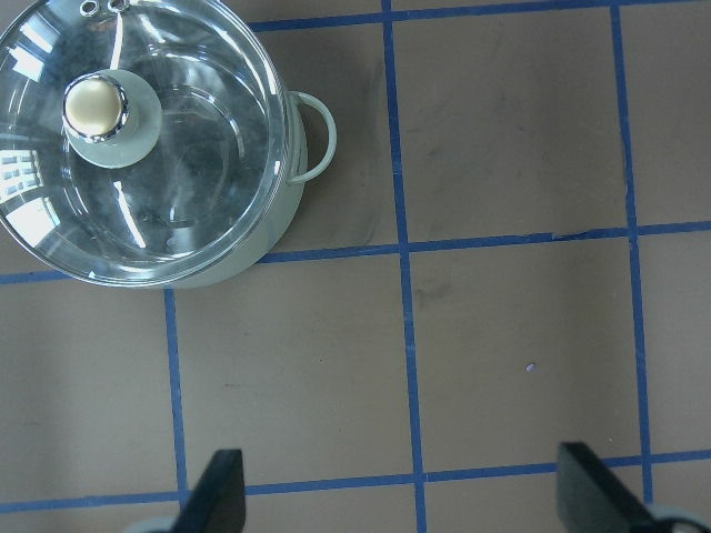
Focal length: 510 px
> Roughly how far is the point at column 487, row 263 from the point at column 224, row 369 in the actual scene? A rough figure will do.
289 millimetres
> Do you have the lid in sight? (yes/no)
yes
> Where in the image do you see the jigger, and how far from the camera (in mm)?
not visible
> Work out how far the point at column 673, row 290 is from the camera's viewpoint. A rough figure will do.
527 millimetres
